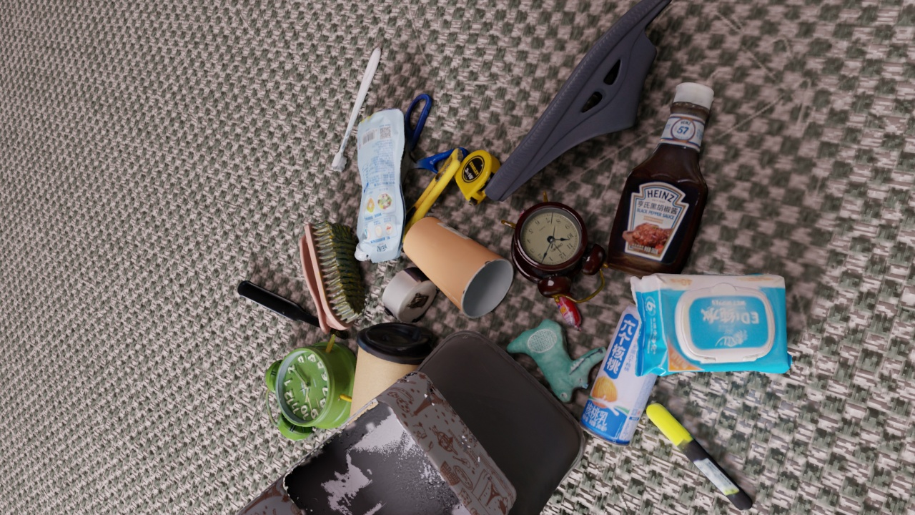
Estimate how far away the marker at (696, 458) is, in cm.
62.4
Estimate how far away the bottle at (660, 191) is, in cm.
65.1
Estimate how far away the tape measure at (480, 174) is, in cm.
77.8
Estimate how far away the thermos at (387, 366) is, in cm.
79.3
